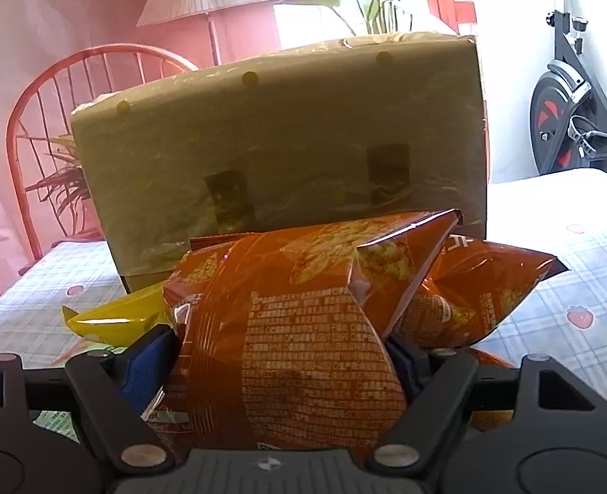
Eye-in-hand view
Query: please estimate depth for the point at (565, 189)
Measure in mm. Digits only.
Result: 499
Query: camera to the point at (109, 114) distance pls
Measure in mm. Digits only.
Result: 265
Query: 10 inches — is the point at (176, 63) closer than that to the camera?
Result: no
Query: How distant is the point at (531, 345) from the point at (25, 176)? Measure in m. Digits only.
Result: 0.764
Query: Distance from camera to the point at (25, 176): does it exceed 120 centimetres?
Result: no
